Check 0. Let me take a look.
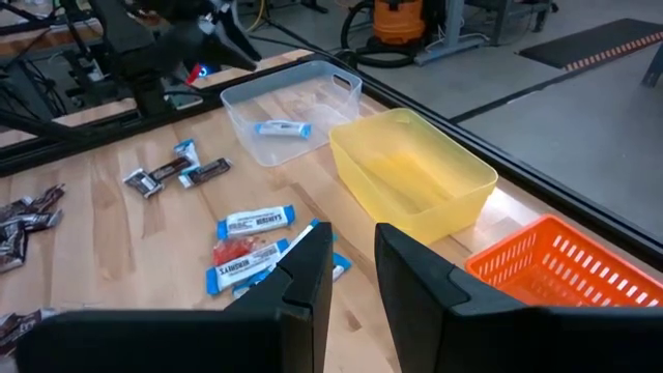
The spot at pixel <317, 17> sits 387cm from the camera.
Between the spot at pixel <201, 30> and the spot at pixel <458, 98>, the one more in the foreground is the spot at pixel <201, 30>.
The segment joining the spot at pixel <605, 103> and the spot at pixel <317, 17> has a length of 294cm.
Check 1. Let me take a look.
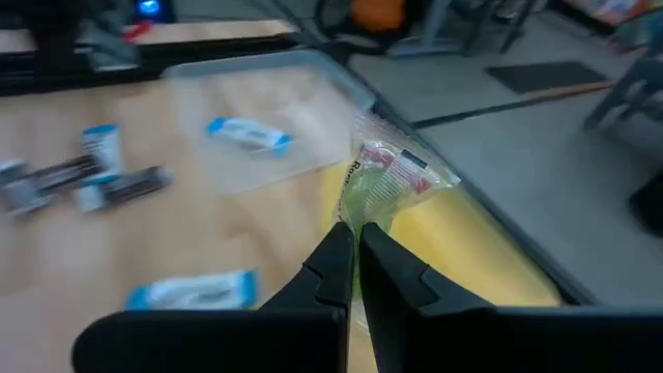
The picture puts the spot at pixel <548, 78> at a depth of 286cm.
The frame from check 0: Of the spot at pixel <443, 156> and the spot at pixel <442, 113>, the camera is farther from the spot at pixel <442, 113>.
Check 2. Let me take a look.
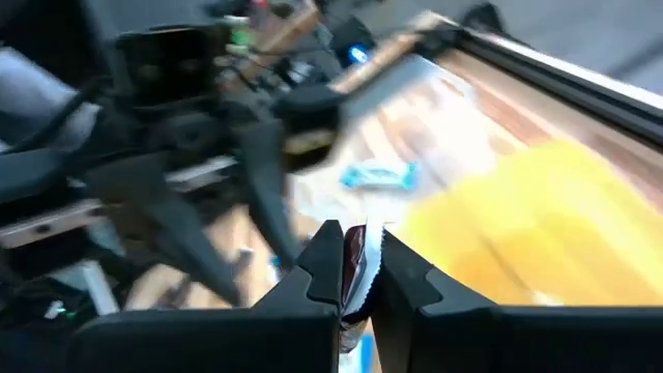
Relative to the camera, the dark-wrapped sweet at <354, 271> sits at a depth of 8cm.
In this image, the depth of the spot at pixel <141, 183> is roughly 14cm.
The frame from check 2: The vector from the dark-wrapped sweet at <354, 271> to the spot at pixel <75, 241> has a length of 15cm.
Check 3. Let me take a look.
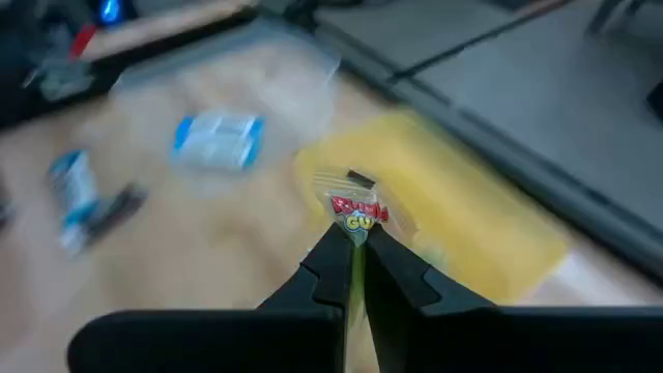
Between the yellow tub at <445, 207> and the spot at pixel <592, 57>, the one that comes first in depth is the yellow tub at <445, 207>.
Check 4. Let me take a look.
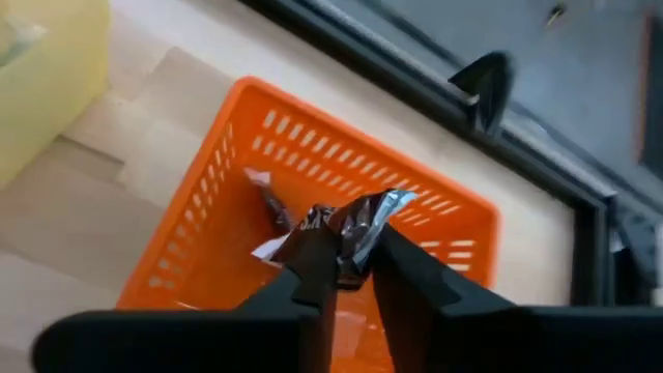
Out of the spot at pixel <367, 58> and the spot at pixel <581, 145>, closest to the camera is the spot at pixel <367, 58>.
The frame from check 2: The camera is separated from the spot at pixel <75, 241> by 16cm.
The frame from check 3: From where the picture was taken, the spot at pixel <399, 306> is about 7cm away.
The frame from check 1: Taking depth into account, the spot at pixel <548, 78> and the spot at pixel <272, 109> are 319cm apart.
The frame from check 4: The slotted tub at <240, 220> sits 18cm from the camera.
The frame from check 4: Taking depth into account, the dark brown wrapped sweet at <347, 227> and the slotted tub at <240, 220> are 10cm apart.
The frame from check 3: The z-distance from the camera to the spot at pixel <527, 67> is 201cm.
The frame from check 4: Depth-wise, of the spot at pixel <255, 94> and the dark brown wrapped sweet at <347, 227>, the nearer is the dark brown wrapped sweet at <347, 227>.
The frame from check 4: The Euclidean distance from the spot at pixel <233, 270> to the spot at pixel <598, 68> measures 258cm.
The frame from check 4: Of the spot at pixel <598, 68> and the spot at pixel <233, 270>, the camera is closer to the spot at pixel <233, 270>.
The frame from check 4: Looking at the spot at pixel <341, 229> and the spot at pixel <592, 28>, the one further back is the spot at pixel <592, 28>.
